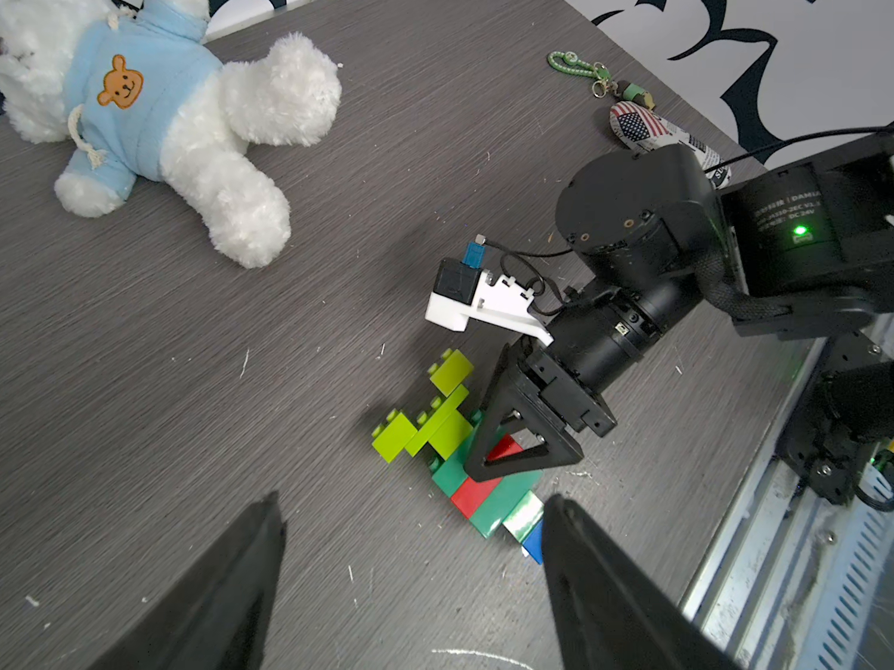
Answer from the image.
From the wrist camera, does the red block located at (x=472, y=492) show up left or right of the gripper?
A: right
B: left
A
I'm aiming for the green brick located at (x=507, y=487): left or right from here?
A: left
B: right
B
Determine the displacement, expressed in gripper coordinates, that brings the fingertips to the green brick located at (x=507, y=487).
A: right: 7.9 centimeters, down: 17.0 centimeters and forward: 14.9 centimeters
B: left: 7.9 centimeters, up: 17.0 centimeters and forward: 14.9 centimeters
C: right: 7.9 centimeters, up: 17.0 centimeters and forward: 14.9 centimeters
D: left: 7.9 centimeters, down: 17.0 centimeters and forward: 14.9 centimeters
A
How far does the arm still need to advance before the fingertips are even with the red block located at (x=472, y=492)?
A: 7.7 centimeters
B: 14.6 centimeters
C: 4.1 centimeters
B
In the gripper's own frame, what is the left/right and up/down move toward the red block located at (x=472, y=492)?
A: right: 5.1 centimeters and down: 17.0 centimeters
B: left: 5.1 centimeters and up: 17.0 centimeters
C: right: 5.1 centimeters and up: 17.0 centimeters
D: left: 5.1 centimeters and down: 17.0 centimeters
A
